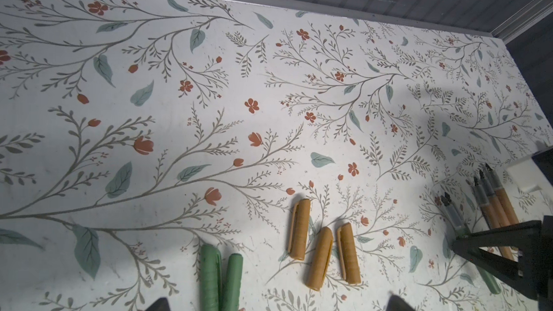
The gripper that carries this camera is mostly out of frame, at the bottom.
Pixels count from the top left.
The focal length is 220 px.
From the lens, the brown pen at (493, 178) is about 0.351 m away.
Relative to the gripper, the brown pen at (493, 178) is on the right.
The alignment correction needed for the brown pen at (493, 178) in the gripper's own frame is 0.351 m right and 0.062 m down.
